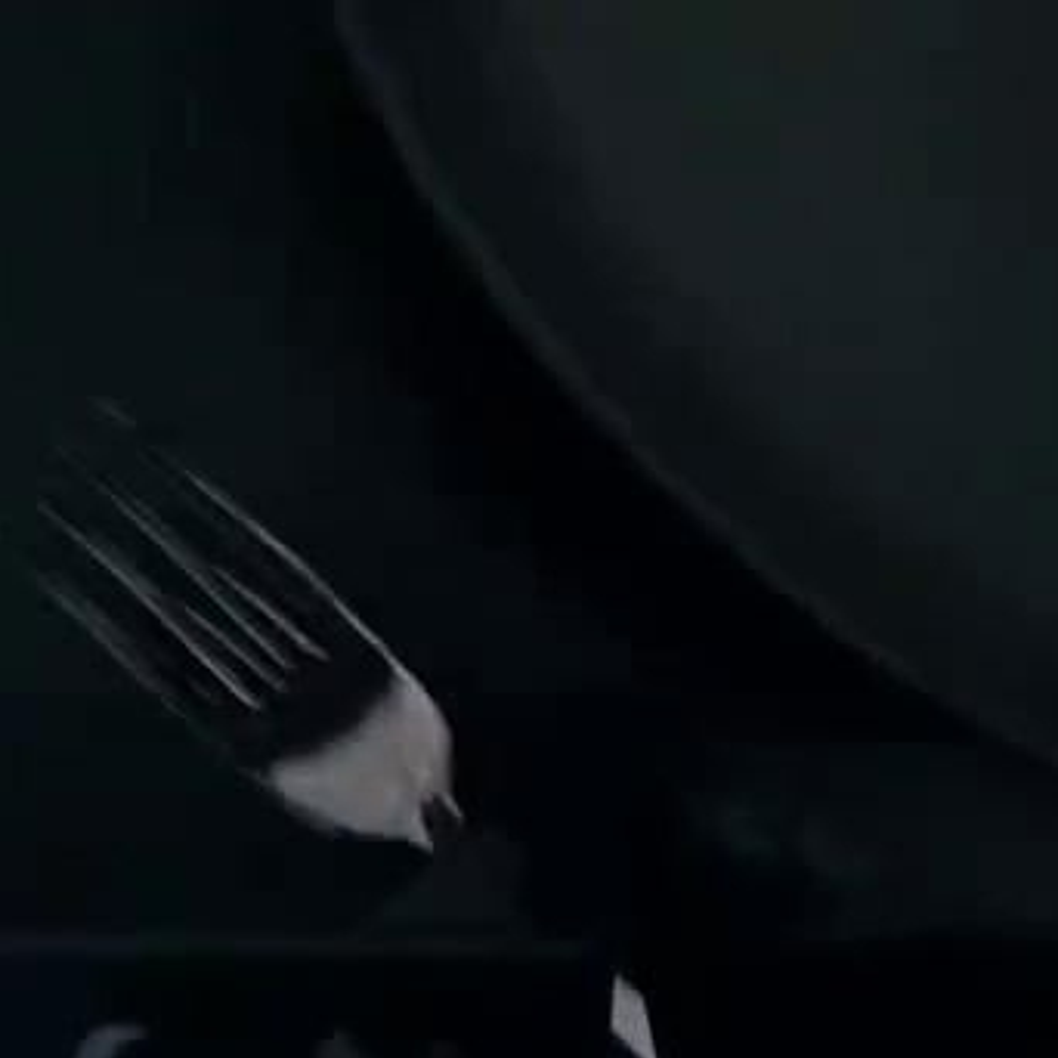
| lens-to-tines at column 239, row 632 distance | 4.8 in. |
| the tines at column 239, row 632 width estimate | 0.9 in. |
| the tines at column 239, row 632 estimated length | 1.8 in. |
